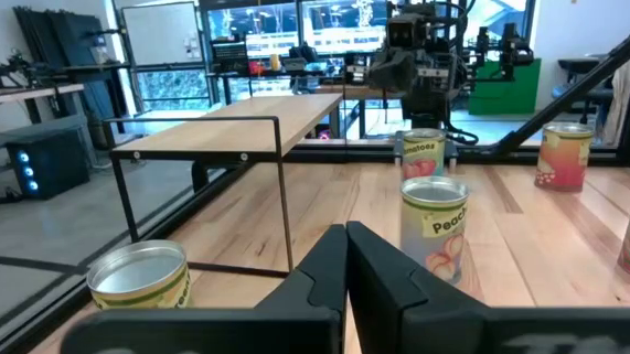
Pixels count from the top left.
the surface at (x=349, y=20) → the surface at (x=345, y=263) length	4.34 m
farther one between the surface at (x=488, y=93) and the surface at (x=345, y=263)	The surface at (x=488, y=93)
foreground pick, the surface at (x=190, y=95) vs the surface at (x=61, y=113)	The surface at (x=61, y=113)
the surface at (x=224, y=66) camera distance	4.34 m
lens-to-surface at (x=77, y=98) distance	3.39 m
depth to the surface at (x=349, y=20)	4.02 m
